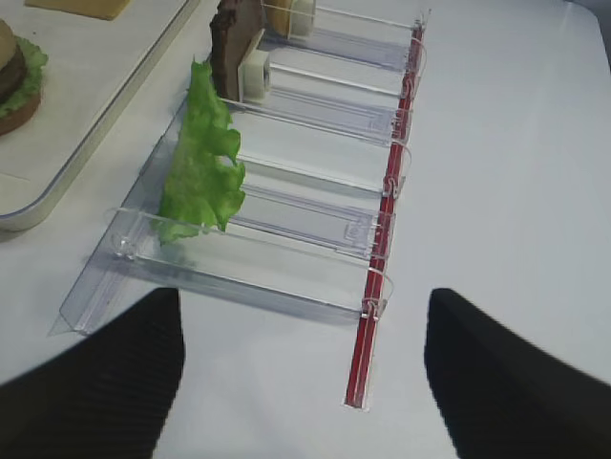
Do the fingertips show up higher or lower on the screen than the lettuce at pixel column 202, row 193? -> lower
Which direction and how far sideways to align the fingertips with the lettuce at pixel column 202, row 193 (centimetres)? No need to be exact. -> left: 6
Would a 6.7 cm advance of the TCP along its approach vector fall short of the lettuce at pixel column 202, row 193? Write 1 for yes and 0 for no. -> 1
